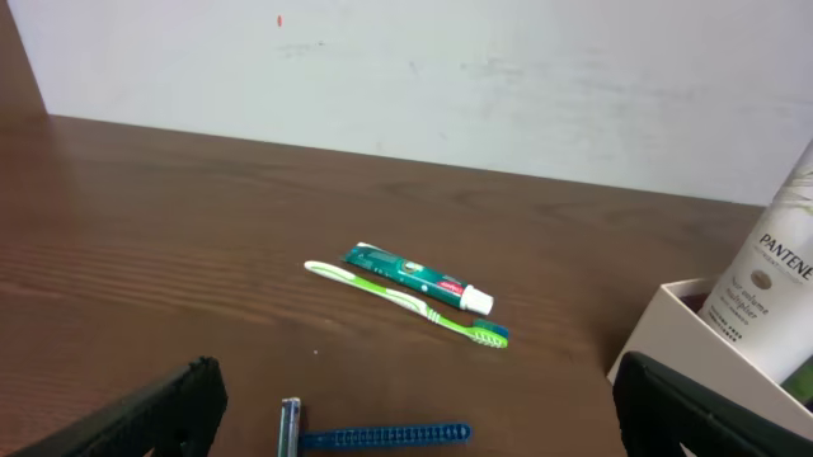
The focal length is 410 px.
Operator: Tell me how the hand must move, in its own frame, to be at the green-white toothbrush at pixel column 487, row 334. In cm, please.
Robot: right: 6.1, down: 14.4 and forward: 18.4
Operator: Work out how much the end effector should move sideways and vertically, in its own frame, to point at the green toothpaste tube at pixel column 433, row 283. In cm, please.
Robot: right: 2.1 and down: 12.5
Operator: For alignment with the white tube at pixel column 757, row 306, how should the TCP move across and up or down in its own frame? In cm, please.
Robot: right: 18.8 and down: 6.2
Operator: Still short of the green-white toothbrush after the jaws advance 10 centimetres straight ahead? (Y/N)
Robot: Y
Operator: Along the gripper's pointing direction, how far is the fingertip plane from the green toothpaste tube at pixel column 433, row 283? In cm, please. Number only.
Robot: 22.6
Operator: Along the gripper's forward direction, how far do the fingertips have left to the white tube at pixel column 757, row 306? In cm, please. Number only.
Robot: 10.9
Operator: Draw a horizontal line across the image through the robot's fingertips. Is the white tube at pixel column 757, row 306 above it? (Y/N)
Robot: Y
